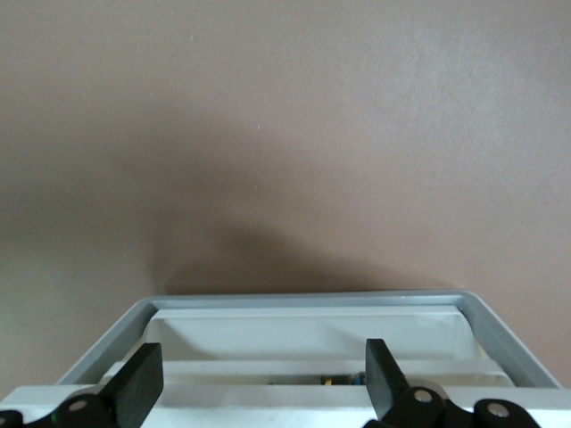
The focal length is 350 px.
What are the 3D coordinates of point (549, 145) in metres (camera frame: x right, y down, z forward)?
(0.183, -0.051, 0.241)

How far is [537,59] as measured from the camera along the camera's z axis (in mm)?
226

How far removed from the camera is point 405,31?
230 mm

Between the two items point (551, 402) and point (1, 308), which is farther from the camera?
point (1, 308)

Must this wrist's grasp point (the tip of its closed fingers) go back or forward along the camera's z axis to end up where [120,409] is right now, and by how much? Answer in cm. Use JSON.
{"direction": "back", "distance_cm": 5.0}

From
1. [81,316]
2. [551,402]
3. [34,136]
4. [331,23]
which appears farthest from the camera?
[81,316]

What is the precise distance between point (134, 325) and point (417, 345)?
0.225m

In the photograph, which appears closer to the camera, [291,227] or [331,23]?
[331,23]

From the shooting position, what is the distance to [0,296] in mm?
334

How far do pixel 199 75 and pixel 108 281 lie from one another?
20.1 centimetres

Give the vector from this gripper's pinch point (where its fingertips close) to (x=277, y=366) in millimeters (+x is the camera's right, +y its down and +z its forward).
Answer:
(4, 32, 55)

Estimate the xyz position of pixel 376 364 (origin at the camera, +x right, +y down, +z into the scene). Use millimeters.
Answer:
(34, 55, 130)

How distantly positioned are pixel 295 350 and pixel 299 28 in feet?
0.808

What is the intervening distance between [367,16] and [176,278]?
25.4cm

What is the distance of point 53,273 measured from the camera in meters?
0.319

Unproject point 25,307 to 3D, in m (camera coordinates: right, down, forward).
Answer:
(-0.256, 0.087, 0.334)

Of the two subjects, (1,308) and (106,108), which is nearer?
(106,108)

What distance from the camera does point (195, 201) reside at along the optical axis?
283mm

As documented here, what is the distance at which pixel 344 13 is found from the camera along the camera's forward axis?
0.756ft

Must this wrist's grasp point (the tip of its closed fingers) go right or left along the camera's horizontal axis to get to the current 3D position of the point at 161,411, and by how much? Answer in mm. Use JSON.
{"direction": "left", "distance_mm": 48}

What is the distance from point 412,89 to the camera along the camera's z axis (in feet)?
0.787

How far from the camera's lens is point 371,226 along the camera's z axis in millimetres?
272

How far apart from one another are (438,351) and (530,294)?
0.088 metres

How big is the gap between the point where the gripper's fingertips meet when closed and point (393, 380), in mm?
67

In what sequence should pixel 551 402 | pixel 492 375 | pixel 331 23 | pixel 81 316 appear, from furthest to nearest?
pixel 81 316, pixel 331 23, pixel 492 375, pixel 551 402

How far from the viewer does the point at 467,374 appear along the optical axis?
196mm
